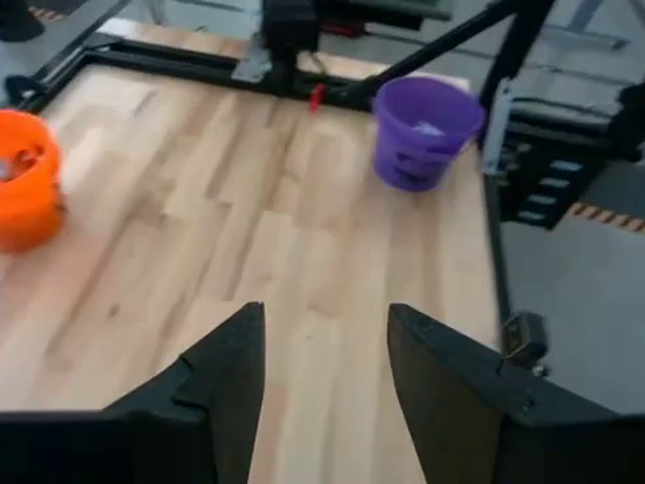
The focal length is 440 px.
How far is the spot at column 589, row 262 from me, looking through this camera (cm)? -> Roughly 185.5 centimeters
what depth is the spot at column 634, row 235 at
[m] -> Roughly 2.001 meters
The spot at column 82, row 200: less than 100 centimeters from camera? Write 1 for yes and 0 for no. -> 1
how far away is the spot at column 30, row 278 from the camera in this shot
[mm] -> Roughly 488 millimeters
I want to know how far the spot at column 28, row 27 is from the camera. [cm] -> Roughly 229.8 centimeters
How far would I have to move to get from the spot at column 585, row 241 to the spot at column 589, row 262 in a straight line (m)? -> Roughly 0.122 meters
